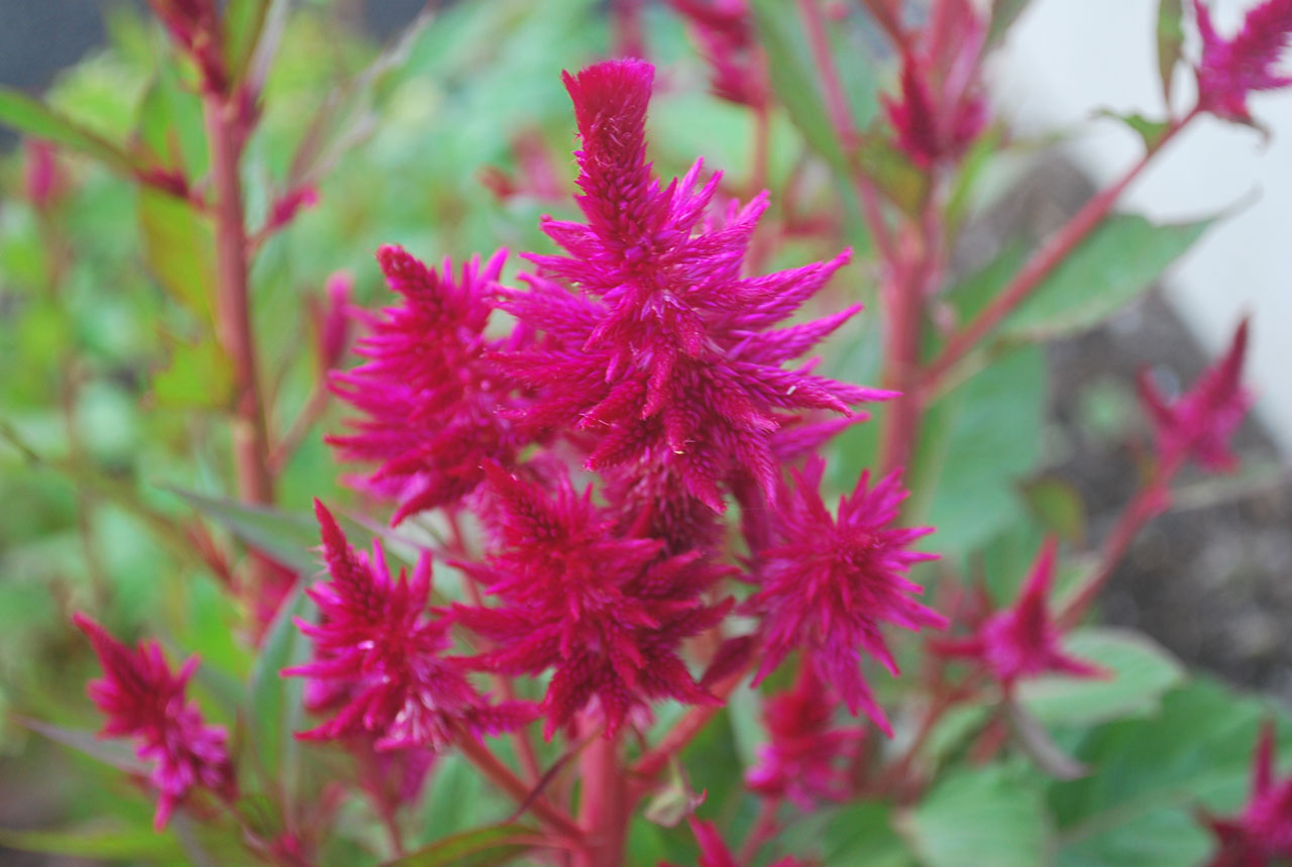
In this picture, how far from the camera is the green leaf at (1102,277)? 368 millimeters
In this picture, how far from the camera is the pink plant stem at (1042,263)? 378 millimeters
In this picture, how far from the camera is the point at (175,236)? 379 millimeters
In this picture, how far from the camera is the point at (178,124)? 393 millimeters
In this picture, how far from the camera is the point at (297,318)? 432 millimeters
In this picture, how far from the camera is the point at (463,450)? 264 millimeters
